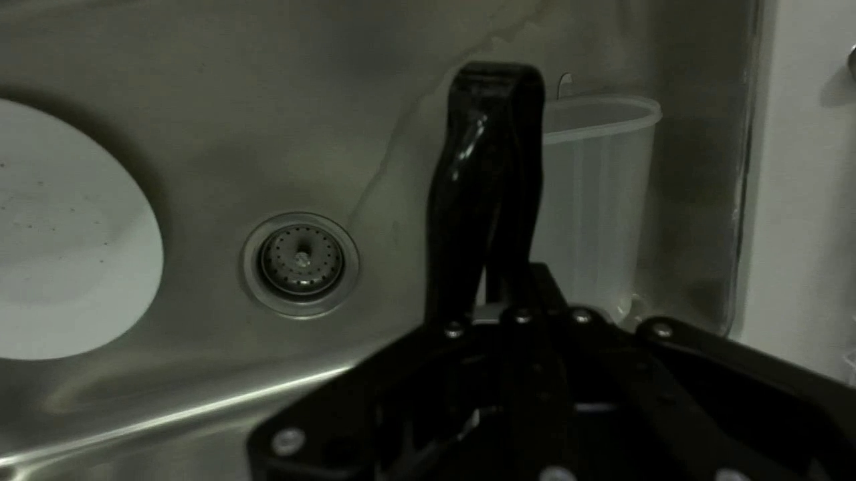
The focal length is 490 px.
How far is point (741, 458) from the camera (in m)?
0.07
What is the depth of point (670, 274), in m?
0.47
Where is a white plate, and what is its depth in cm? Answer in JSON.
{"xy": [81, 248], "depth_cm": 42.7}
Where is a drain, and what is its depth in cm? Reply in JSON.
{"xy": [301, 259], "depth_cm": 49.2}
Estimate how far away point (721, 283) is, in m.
0.41
